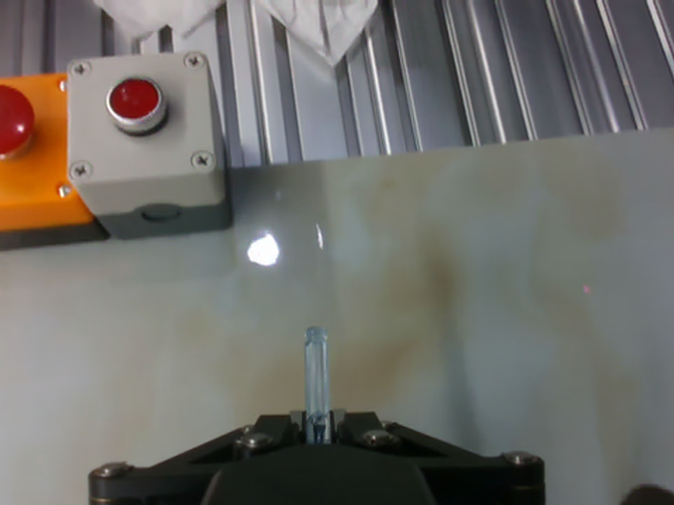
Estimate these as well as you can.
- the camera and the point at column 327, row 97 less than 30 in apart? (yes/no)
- Yes
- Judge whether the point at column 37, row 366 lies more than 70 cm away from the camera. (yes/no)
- No
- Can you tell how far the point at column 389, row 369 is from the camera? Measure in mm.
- 379 mm
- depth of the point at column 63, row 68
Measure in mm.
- 430 mm
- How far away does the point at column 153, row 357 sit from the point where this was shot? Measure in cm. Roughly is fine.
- 37 cm
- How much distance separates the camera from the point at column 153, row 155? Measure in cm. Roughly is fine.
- 32 cm
